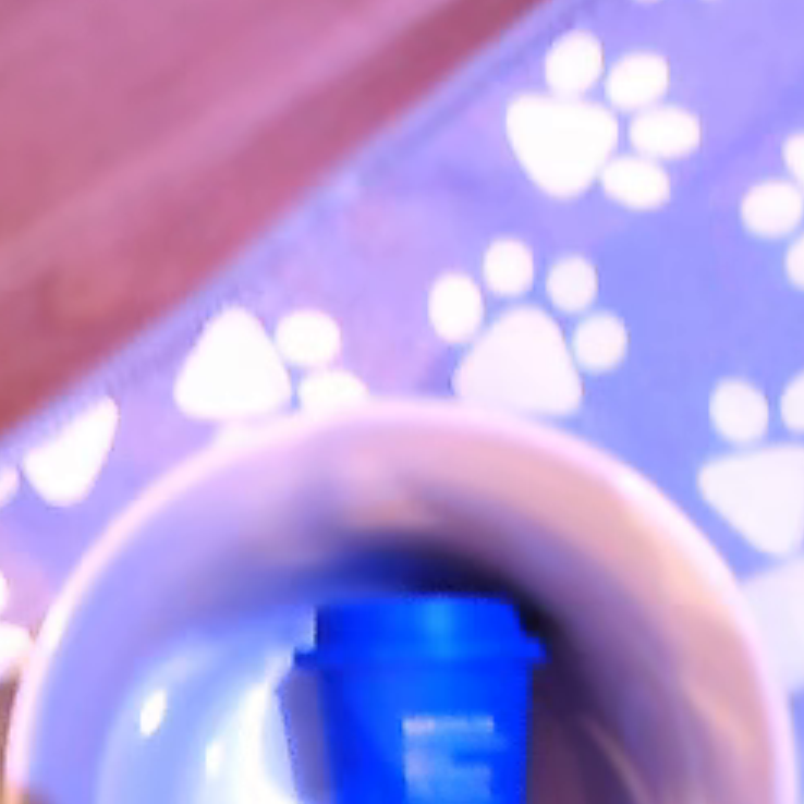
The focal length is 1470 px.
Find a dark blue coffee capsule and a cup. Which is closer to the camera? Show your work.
Dark blue coffee capsule: pixel (423, 756), depth ≈ 19.4 cm
Cup: pixel (76, 668), depth ≈ 15.8 cm
Depths: 15.8 < 19.4
Closer: cup
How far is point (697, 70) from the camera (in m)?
0.258
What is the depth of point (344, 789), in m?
0.201
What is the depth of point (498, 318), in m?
0.246
